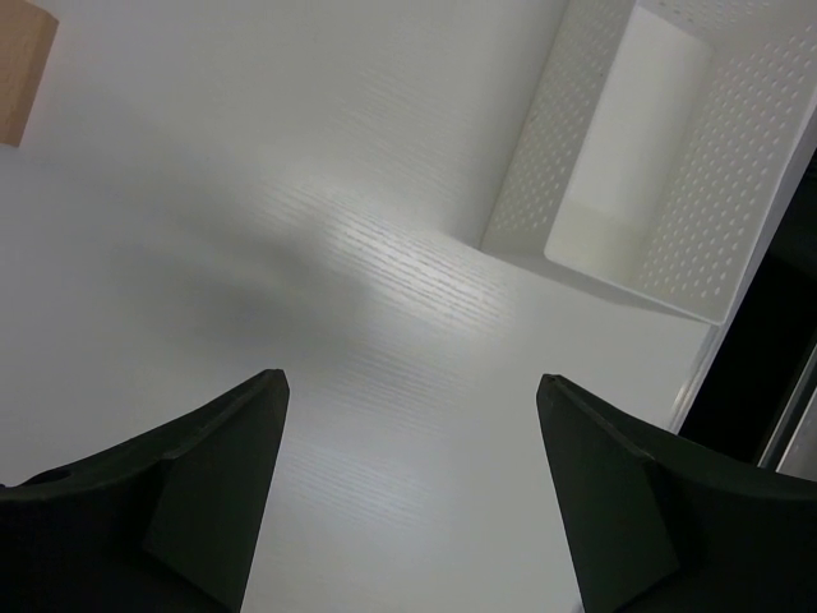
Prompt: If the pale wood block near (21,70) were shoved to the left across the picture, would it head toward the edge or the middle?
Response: the edge

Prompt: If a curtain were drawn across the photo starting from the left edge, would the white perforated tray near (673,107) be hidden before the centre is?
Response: no

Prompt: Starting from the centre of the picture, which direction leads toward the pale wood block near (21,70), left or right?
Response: left

